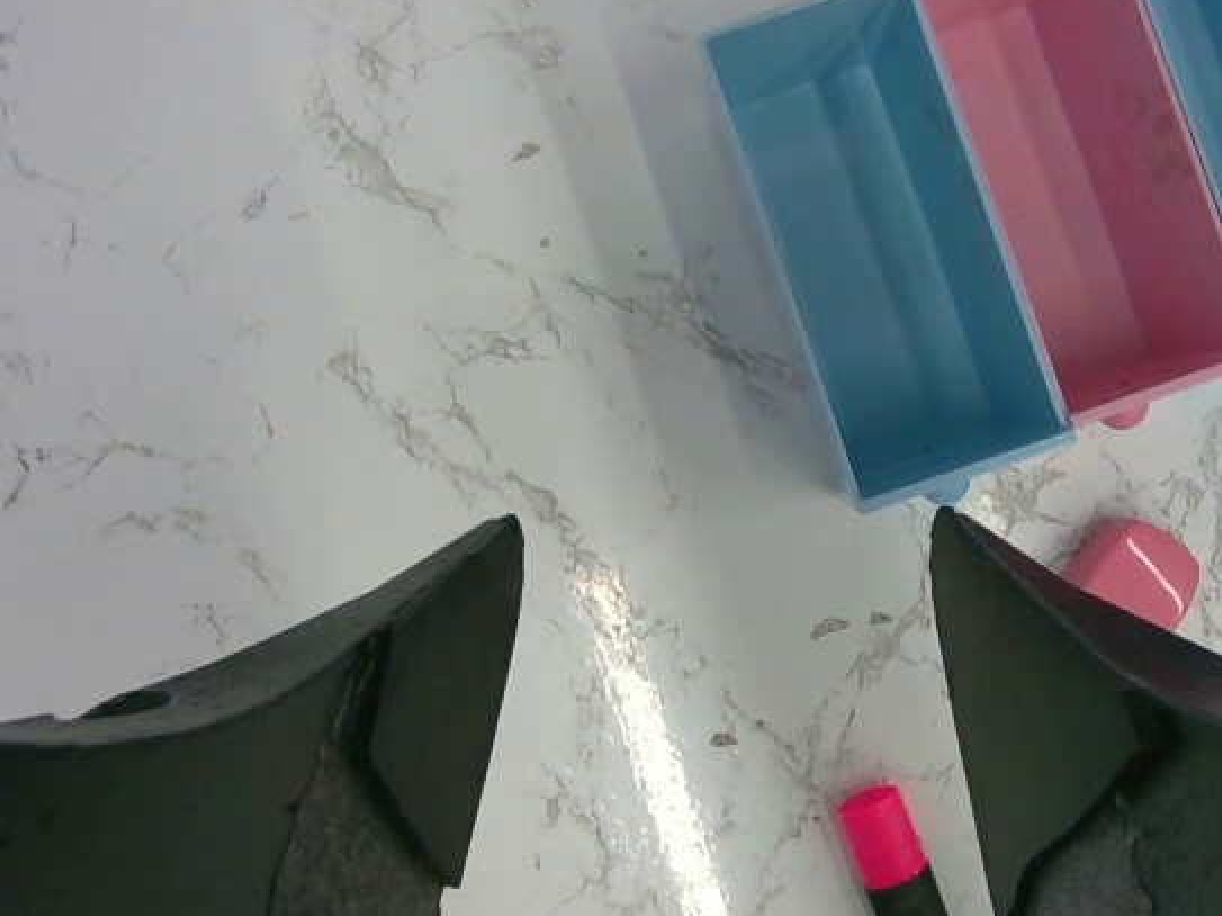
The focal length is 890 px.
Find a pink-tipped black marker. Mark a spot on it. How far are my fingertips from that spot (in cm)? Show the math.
Where the fingertips would meet: at (723, 534), depth: about 14.9 cm
Pink-tipped black marker: at (887, 849), depth: about 33.9 cm
Ahead = object depth - fingertip depth = 33.9 - 14.9 = 19.0 cm
Right of the fingertips: about 6.1 cm
Down from the fingertips: about 14.6 cm
Distance = sqrt(ahead^2 + right^2 + down^2) = sqrt(19.0^2 + 6.1^2 + 14.6^2) = 24.7 cm
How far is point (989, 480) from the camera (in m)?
0.363
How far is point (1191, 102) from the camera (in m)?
0.369
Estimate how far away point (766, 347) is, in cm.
36.0
